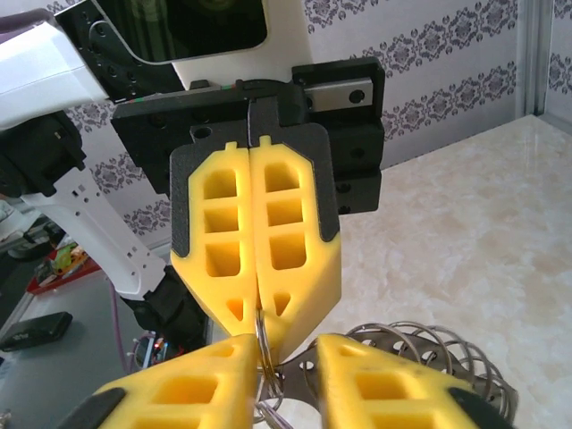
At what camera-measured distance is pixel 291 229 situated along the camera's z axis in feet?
0.339

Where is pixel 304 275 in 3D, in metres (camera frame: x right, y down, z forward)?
(0.005, 0.016, 0.099)

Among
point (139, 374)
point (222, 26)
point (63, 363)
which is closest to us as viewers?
point (139, 374)

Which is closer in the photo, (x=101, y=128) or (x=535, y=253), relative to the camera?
(x=535, y=253)

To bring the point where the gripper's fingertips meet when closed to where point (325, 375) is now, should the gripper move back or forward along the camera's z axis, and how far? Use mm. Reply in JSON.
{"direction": "back", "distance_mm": 25}

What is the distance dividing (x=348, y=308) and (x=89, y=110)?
2.004 feet

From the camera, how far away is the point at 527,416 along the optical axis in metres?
0.351

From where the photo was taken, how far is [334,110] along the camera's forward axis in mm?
142

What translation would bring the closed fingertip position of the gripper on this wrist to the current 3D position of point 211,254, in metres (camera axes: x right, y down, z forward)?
(-0.023, -0.024, 0.013)

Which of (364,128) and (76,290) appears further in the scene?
(76,290)

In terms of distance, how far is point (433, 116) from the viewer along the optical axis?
757mm

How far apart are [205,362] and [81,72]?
235 millimetres

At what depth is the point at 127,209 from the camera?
0.820m

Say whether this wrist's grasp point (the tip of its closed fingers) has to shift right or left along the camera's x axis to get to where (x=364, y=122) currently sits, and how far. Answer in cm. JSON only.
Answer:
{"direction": "right", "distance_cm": 3.2}

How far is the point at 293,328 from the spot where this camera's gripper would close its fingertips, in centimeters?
0.7

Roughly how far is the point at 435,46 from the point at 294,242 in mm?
721

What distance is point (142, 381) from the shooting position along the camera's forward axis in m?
0.066

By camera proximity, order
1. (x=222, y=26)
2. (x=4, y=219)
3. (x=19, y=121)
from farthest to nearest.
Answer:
(x=4, y=219)
(x=19, y=121)
(x=222, y=26)

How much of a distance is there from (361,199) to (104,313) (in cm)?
74.3

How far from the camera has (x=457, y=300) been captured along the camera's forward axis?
0.473 meters

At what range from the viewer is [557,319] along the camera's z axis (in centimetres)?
40.8

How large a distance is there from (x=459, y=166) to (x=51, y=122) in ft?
2.170

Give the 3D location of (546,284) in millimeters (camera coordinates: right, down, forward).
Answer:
(332, 85, 443)

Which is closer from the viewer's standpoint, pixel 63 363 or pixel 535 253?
pixel 535 253

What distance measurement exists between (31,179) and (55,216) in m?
0.060

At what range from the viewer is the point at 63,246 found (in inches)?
40.72

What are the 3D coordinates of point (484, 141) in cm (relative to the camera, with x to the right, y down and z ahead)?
(40.2, -15.5, 70.5)
